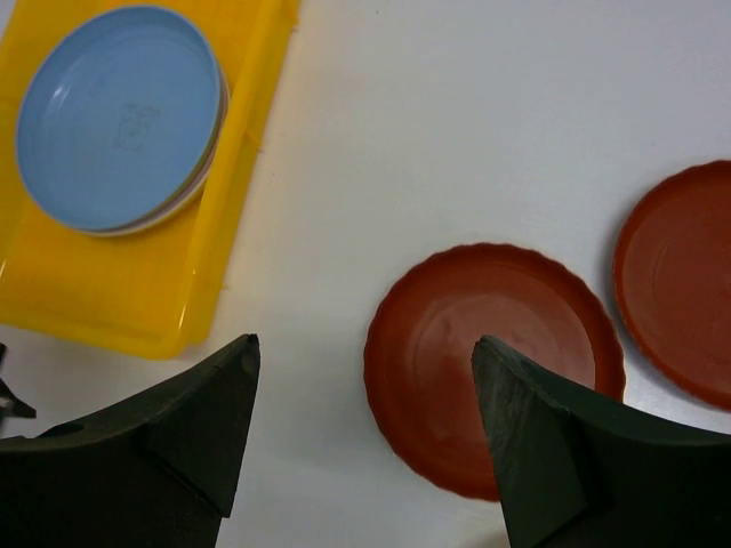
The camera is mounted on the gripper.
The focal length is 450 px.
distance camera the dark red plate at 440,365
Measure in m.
About 0.324 m.
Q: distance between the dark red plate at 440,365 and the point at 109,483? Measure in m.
About 0.276 m.
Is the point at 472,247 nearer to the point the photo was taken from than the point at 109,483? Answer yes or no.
No.
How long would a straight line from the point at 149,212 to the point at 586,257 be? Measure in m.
About 0.332 m.
